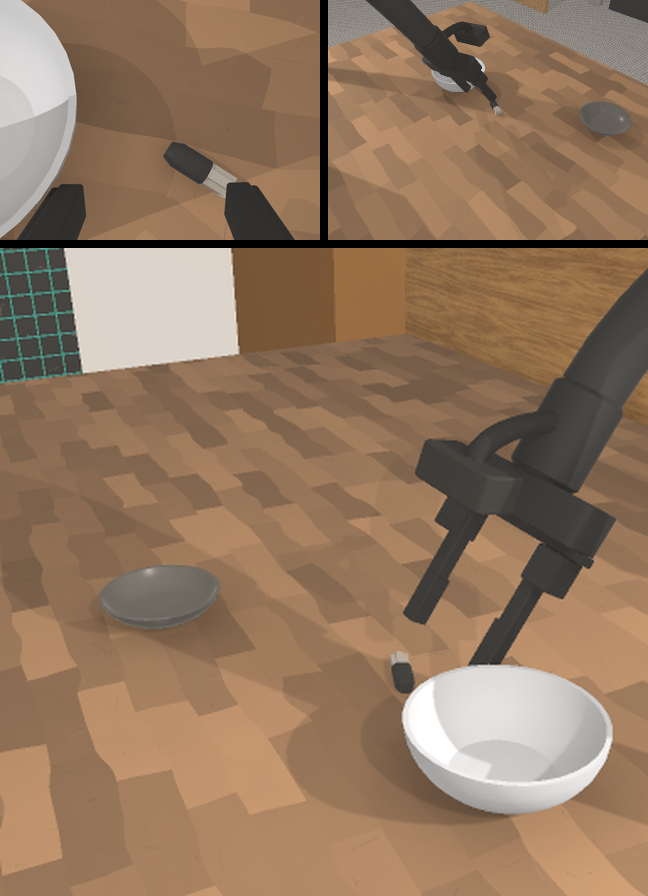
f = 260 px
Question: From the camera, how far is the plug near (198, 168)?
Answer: 132 mm

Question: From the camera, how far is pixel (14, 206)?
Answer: 108 mm

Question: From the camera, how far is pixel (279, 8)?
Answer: 181 mm

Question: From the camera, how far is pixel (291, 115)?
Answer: 161 mm

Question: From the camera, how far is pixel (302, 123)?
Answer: 161 mm

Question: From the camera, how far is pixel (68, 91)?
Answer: 103 mm

